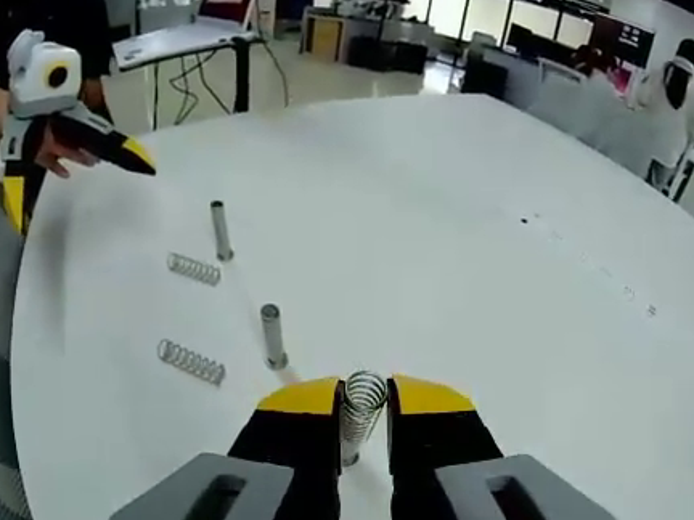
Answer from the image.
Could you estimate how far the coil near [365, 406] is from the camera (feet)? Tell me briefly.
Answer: It's 0.4 feet away.
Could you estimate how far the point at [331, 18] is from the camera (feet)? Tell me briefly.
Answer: It's 13.0 feet away.
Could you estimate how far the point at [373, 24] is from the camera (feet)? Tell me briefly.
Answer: It's 13.4 feet away.
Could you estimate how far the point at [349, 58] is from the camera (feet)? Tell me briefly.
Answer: It's 14.2 feet away.
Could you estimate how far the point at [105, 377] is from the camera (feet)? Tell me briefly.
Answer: It's 0.6 feet away.
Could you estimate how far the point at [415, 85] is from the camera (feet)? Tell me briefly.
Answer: It's 13.0 feet away.
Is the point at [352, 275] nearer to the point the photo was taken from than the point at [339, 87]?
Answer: Yes
